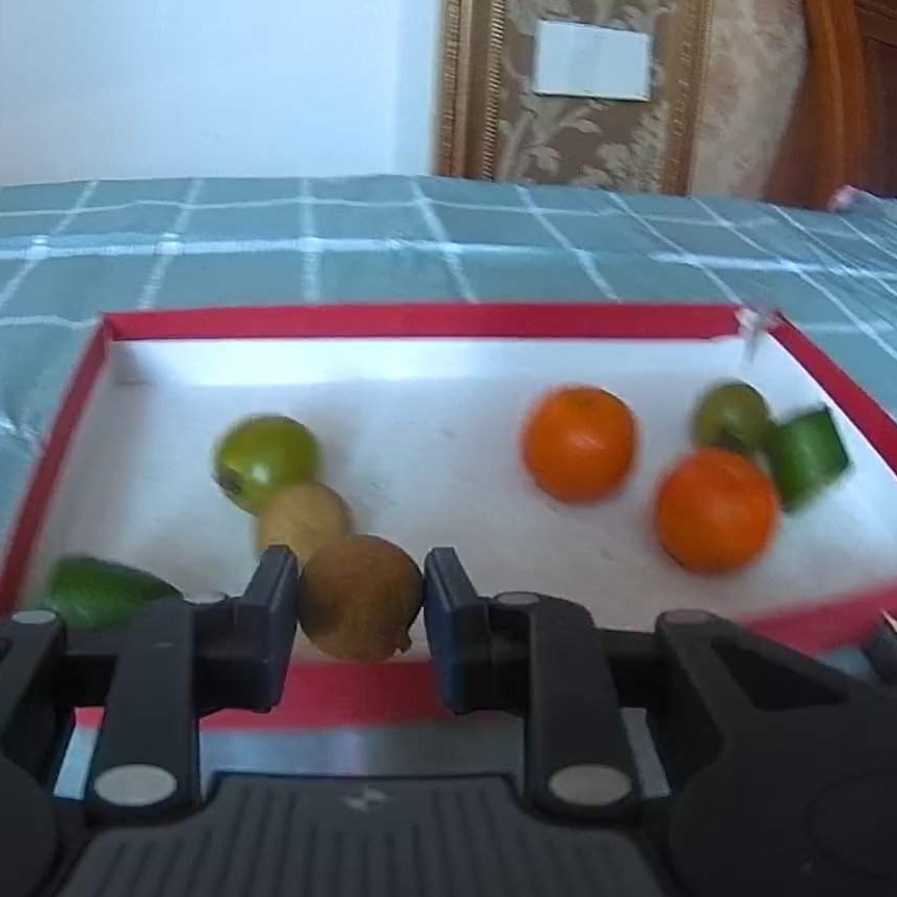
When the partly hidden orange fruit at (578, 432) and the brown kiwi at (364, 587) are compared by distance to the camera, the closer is the brown kiwi.
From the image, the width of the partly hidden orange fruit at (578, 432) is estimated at 4.0 centimeters.
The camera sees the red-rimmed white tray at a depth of 32.4 centimeters.
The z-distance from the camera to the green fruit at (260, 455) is 23.7 centimeters.
